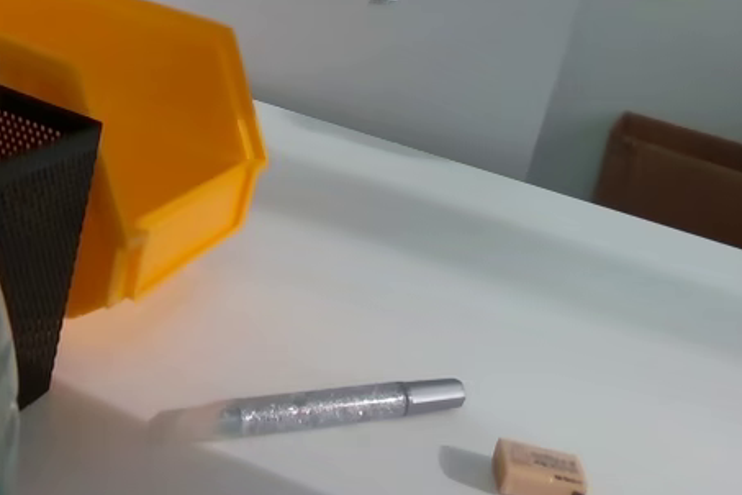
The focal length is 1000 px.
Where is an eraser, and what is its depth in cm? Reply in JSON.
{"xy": [529, 474], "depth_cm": 37.9}
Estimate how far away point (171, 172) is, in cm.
49.3
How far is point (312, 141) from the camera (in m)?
0.732
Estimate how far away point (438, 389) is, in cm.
42.3
